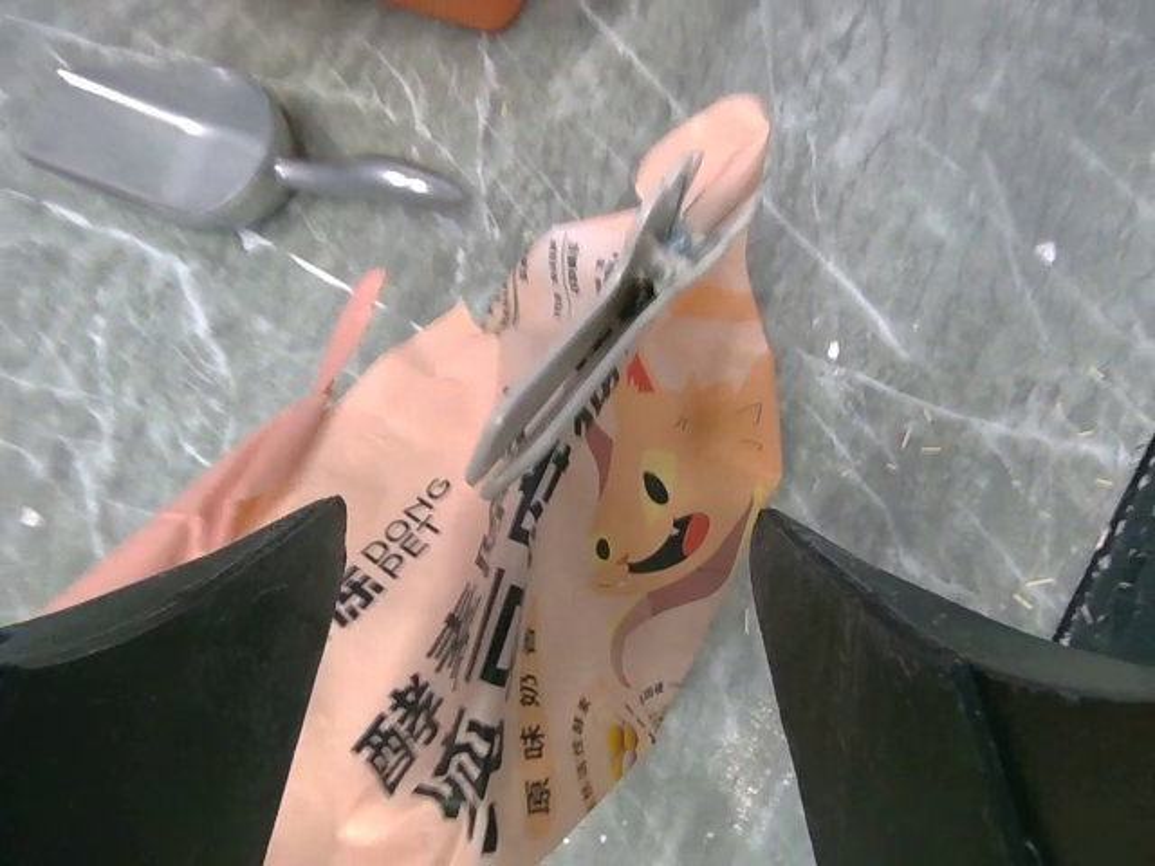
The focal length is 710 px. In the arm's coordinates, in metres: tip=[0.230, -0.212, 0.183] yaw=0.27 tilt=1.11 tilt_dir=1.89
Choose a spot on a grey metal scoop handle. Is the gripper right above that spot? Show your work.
Grey metal scoop handle: at (370, 179)
Going straight down, the gripper lands at: (569, 537)
Offset right in the picture: about -0.101 m
Offset up in the picture: about 0.165 m
Picture right, in the arm's axes = (cos(yaw), sin(yaw)) = (cos(0.27), sin(0.27)) = (0.964, 0.267)
Picture up, in the arm's axes = (-sin(yaw), cos(yaw)) = (-0.267, 0.964)
Move = offset right * picture right + offset up * picture up = -0.101 * (0.964, 0.267) + 0.165 * (-0.267, 0.964) = (-0.141, 0.132) m
New position = tip + move = (0.230, -0.212) + (-0.141, 0.132) = (0.089, -0.080) m
Length of the move = sqrt((-0.141)^2 + 0.132^2) = 0.193 m
Lined up (within 0.02 m)? 0.193 >= 0.02, so no
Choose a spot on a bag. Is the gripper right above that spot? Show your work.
Bag: at (518, 632)
Going straight down, the gripper lands at: (569, 537)
Offset right in the picture: about -0.007 m
Offset up in the picture: about -0.023 m
Picture right, in the arm's axes = (cos(yaw), sin(yaw)) = (cos(0.27), sin(0.27)) = (0.964, 0.267)
Picture up, in the arm's axes = (-sin(yaw), cos(yaw)) = (-0.267, 0.964)
Move = offset right * picture right + offset up * picture up = -0.007 * (0.964, 0.267) + (-0.023) * (-0.267, 0.964) = (-0.001, -0.024) m
New position = tip + move = (0.230, -0.212) + (-0.001, -0.024) = (0.229, -0.236) m
Length of the move = sqrt((-0.001)^2 + (-0.024)^2) = 0.024 m
Lined up (within 0.02 m)? 0.024 >= 0.02, so no
